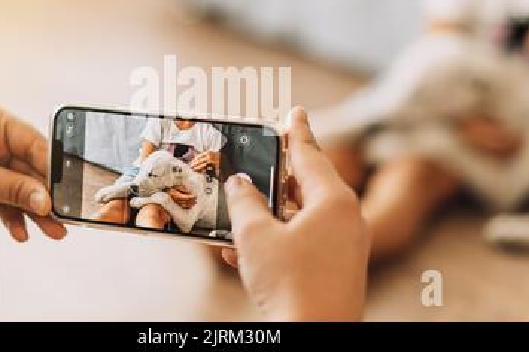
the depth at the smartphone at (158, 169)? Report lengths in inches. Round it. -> Roughly 33 in
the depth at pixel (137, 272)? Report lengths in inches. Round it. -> Roughly 49 in
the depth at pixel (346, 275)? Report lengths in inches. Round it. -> Roughly 29 in
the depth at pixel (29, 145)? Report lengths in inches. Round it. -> Roughly 36 in
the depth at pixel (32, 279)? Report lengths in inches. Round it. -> Roughly 44 in
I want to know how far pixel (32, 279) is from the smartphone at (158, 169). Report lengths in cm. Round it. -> Roughly 33 cm
